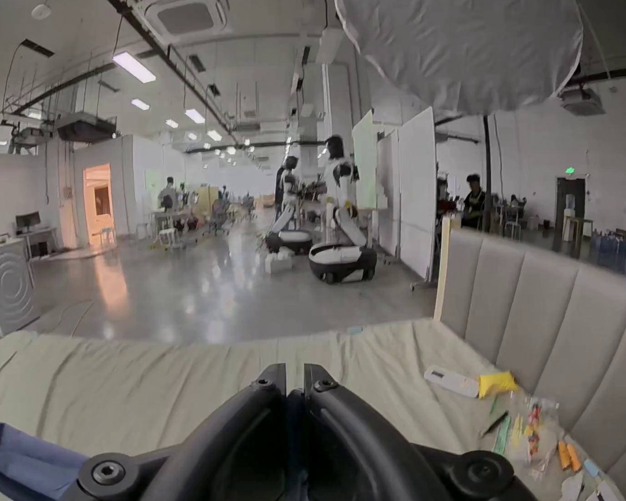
which one closer to camera, the surface at <104, 158> or the surface at <401, 153>? Answer in a sentence.
The surface at <401, 153> is closest.
I'm trying to tell which is farther from the camera, the surface at <145, 164> or the surface at <432, 294>. Answer in a sentence.
The surface at <145, 164> is farther.
Tell me which of the surface at <90, 310> and the surface at <112, 240> sits nearer to the lens. Tell me briefly.
the surface at <90, 310>
Compute the depth of the surface at <394, 204> in camera coordinates. (in m) A rough figure will do. Tell me briefly.
About 3.4 meters from the camera.
Measure the straight-line distance from the surface at <401, 153> to the surface at <104, 158>. (in m) A rough figure will do. Tell me briefly.
roughly 7.3 meters
